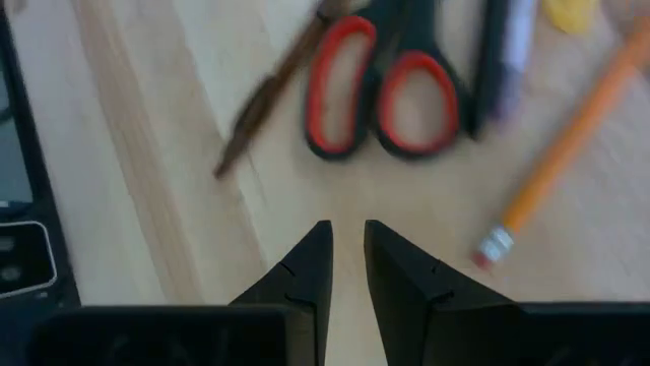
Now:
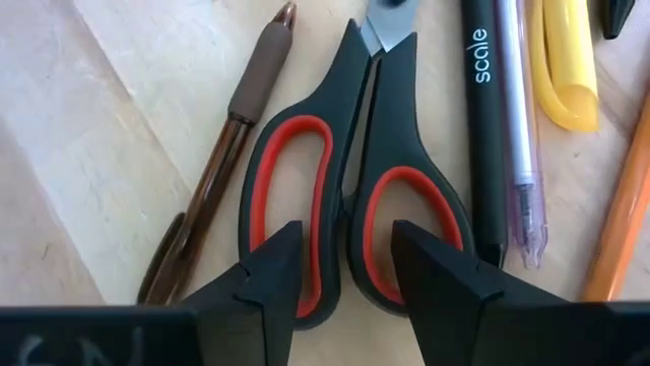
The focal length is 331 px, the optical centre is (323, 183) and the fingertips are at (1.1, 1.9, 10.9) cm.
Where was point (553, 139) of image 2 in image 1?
[550, 37]
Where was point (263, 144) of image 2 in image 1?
[327, 38]
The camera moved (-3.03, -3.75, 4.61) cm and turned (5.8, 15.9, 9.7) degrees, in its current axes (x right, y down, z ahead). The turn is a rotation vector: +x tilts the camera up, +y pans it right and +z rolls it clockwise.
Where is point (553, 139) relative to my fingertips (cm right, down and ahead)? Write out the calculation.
Match in image 1: (550, 37)
Lens distortion: small
With the camera's turn undone = (550, 37) rotated by (-5.8, -15.9, -9.7) degrees = (409, 67)
Parallax in x = 409 - 553 = -144 px
Pixels from centre = 409 - 323 = 86 px
Depth = (focal length · move right - pixels from centre · move ahead) / parallax = (331 · (-3.03) - 86 · 4.61) / (-144) = (-1002.93 - 396.46) / (-144) = -1399.39 / (-144) = 9.7 cm
Right of the camera = (x - centre x) · depth / focal length = (553 - 323) · 9.7 / 331 = 6.7 cm
Down from the camera = (y - centre y) · depth / focal length = (139 - 183) · 9.7 / 331 = -1.3 cm
From the fingertips = (right, down, depth) - fingertips = (6.7, -1.3, 9.7) - (1.1, 1.9, 10.9) = (5.6, -3.2, -1.2) cm
Would closing now pinch that exact spot? no
